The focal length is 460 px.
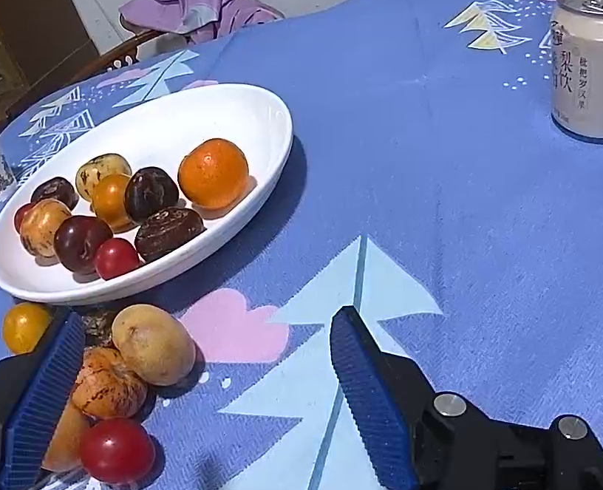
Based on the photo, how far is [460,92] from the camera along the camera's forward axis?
35.1cm

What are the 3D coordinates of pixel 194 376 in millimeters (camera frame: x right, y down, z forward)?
(-51, 67, 218)

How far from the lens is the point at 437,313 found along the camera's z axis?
0.697 ft

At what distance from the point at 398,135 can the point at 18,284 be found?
0.291 meters

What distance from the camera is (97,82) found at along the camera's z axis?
63.7cm

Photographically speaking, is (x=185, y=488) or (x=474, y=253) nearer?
(x=185, y=488)

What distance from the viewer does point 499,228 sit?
0.789 ft

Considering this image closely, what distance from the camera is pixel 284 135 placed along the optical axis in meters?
0.292

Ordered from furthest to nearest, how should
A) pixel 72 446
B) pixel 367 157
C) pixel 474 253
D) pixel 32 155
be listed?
pixel 32 155 → pixel 367 157 → pixel 474 253 → pixel 72 446

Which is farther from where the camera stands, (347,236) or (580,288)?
(347,236)

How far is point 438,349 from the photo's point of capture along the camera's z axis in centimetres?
19.8

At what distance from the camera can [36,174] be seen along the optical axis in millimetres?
371

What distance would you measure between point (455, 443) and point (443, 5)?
1.807 feet

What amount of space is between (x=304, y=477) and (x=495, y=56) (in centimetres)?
38.3

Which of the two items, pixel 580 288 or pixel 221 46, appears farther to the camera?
pixel 221 46

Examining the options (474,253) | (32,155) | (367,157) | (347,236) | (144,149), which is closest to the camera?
(474,253)

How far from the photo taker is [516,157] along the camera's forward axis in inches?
10.95

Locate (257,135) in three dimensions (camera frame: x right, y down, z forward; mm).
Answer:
(-33, -84, 342)

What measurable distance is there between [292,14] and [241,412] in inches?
54.47

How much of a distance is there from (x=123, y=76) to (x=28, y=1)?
85.5cm

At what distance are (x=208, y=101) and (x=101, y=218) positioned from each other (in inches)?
6.16

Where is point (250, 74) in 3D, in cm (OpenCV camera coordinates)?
(-5.3, -18.8, 47.7)

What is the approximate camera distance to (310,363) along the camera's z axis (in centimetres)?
21.1
